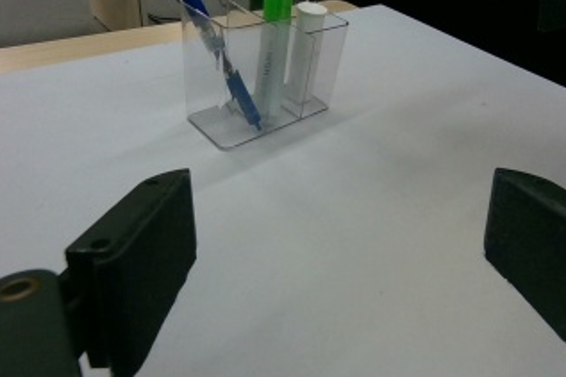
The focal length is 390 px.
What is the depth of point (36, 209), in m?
0.241
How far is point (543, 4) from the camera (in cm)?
27.0
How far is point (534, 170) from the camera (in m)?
0.359
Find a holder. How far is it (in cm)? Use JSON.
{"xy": [238, 47], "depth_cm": 25.9}
